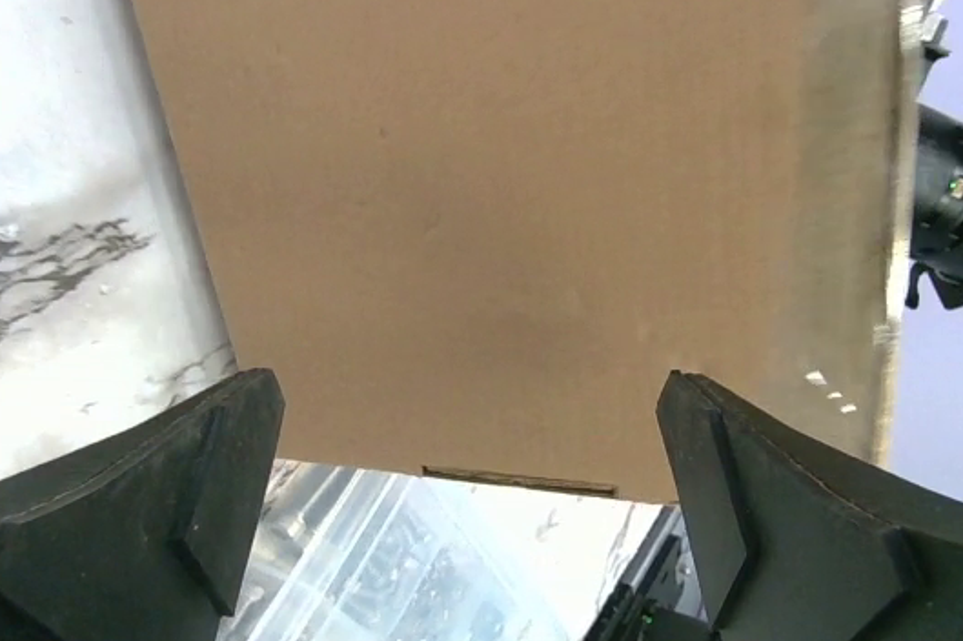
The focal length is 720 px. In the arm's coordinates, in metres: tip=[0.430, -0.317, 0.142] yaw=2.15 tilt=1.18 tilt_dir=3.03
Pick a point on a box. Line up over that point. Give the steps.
Box: at (543, 133)
Where the gripper would land: (145, 343)
Error right in the picture ~ 0.016 m
Error up in the picture ~ 0.054 m
Picture right, in the arm's axes = (cos(yaw), sin(yaw)) = (cos(2.15), sin(2.15)) = (-0.547, 0.837)
Picture up, in the arm's axes = (-sin(yaw), cos(yaw)) = (-0.837, -0.547)
Move = error right * picture right + error up * picture up = 0.016 * (-0.547, 0.837) + 0.054 * (-0.837, -0.547) = (-0.054, -0.016) m
Target = tip + move = (0.430, -0.317) + (-0.054, -0.016) = (0.376, -0.333) m
Distance to move = sqrt((-0.054)**2 + (-0.016)**2) = 0.056 m
Lined up to begin with (within 0.02 m)? 0.056 >= 0.02, so no
